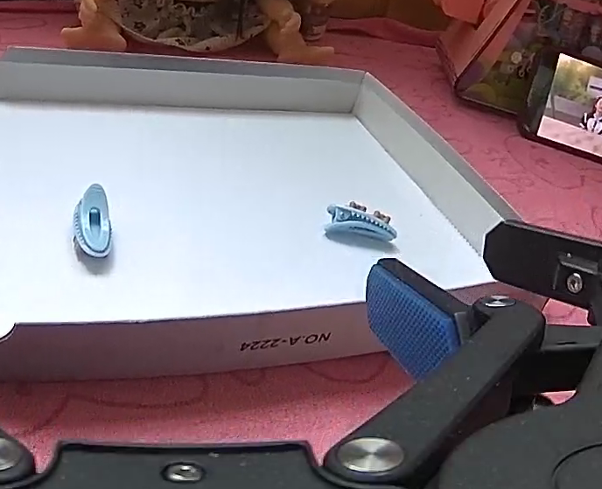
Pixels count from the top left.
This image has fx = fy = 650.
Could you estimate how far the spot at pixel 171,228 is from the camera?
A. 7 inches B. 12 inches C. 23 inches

B. 12 inches

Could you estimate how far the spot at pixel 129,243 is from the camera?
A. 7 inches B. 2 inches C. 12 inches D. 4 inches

C. 12 inches

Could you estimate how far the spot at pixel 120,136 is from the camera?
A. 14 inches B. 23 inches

A. 14 inches

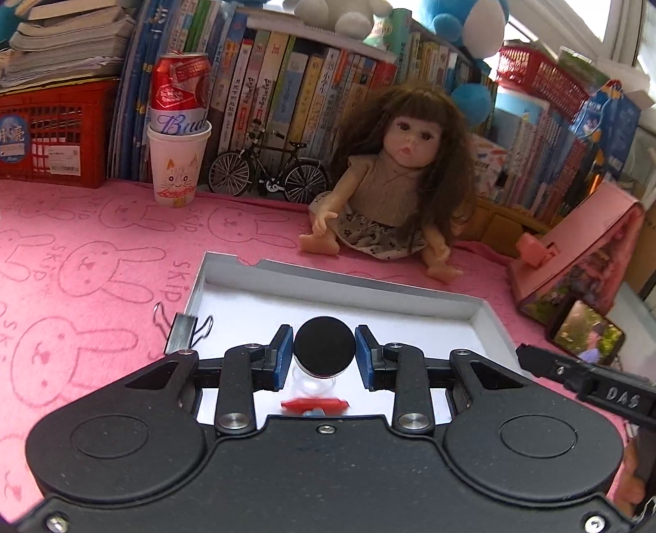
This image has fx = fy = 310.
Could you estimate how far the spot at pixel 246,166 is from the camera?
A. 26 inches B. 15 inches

B. 15 inches

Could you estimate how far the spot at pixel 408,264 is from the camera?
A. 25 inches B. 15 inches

B. 15 inches

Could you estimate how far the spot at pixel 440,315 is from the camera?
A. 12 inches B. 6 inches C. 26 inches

A. 12 inches

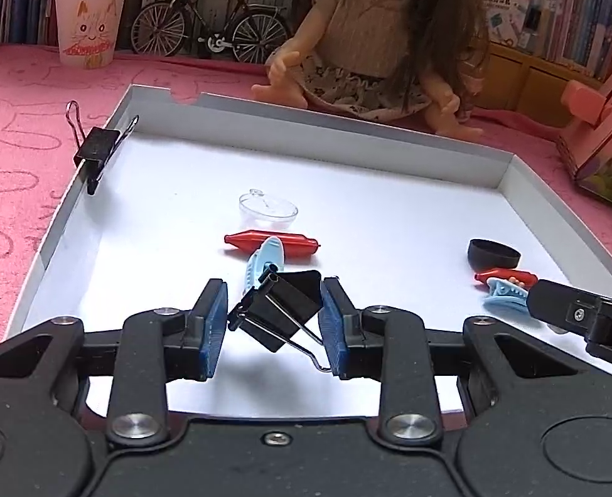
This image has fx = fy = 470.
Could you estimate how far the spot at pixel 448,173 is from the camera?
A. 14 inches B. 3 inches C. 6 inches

A. 14 inches

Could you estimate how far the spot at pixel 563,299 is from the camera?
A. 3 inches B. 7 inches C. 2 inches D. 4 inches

B. 7 inches

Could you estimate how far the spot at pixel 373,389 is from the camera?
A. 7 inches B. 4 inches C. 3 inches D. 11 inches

A. 7 inches

